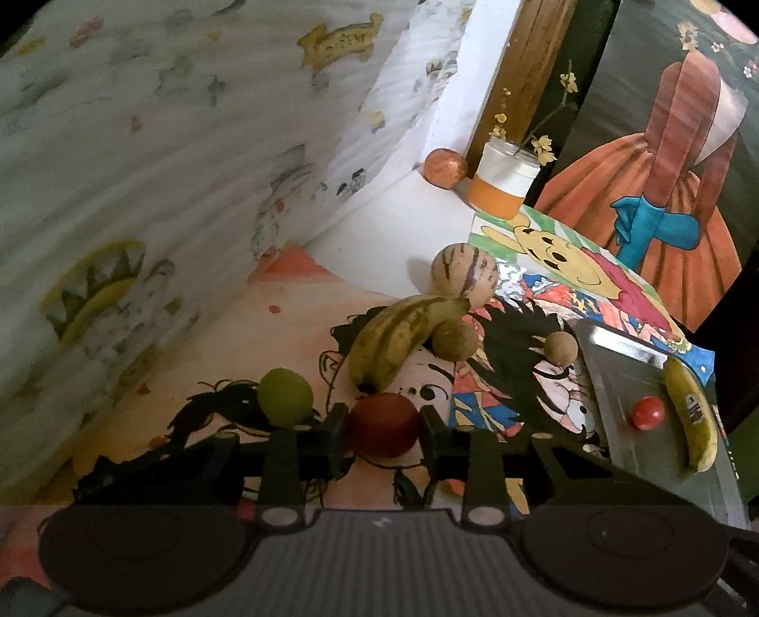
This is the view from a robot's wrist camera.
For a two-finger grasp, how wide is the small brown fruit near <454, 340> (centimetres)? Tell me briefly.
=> Roughly 3.1 cm.
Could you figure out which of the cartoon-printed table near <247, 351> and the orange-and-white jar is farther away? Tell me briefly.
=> My answer is the orange-and-white jar.
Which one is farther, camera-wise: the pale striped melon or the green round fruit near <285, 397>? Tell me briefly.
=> Probably the pale striped melon.
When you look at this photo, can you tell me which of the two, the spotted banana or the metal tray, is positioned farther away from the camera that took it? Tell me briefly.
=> I think the metal tray.
